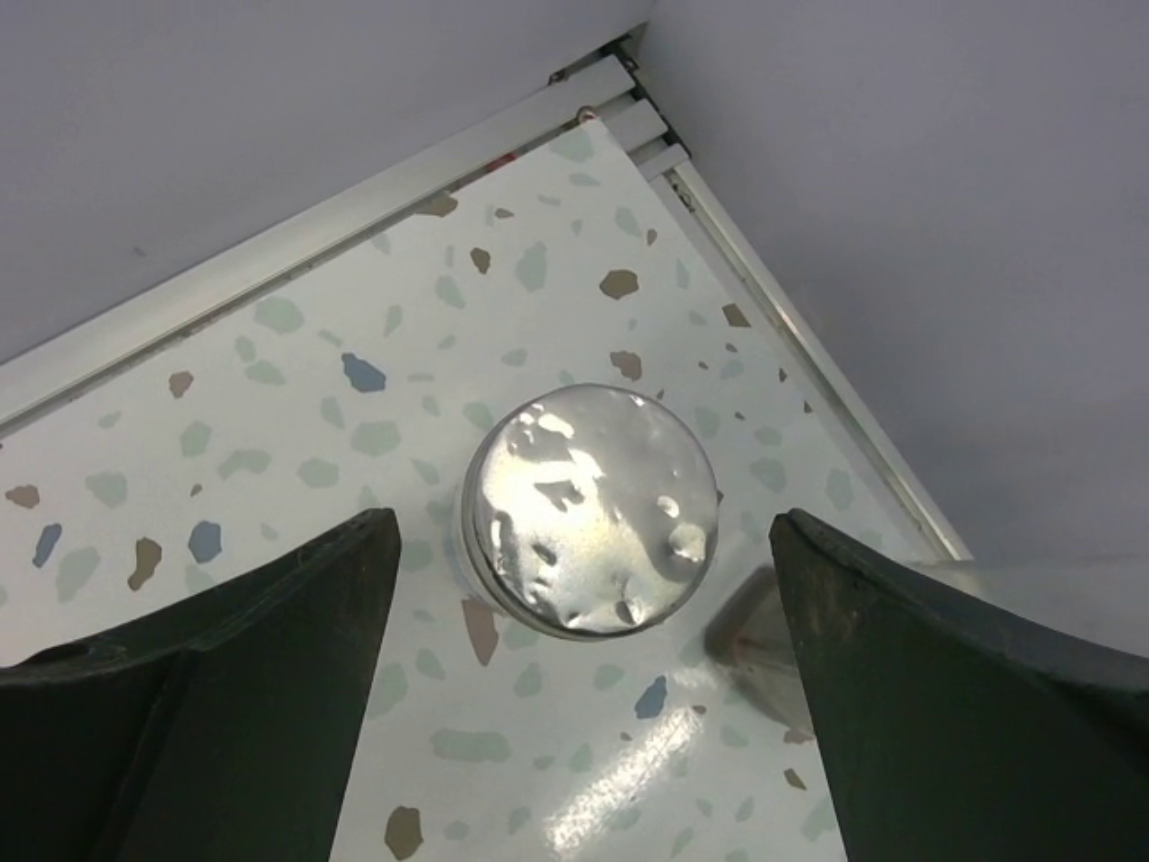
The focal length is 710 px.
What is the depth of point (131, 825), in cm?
7.0
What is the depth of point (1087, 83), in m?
0.230
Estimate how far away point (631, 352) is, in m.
0.328
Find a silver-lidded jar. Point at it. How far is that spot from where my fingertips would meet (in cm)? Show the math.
Where the fingertips would meet: at (582, 527), depth: about 14.9 cm
Silver-lidded jar: at (587, 494), depth: about 15.6 cm
Ahead = object depth - fingertip depth = 15.6 - 14.9 = 0.7 cm
Right of the fingertips: about 0.1 cm
Down from the fingertips: about -0.6 cm
Total distance = sqrt(ahead^2 + right^2 + down^2) = sqrt(0.7^2 + 0.1^2 + (-0.6)^2) = 0.9 cm
